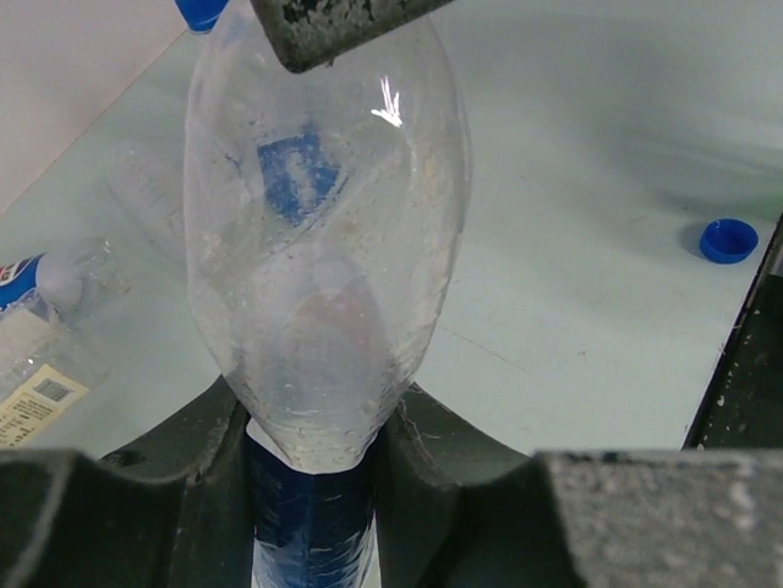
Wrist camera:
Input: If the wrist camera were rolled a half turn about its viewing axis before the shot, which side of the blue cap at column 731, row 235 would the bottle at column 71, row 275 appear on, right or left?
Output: right
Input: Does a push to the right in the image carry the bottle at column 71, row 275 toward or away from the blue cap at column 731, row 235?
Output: toward
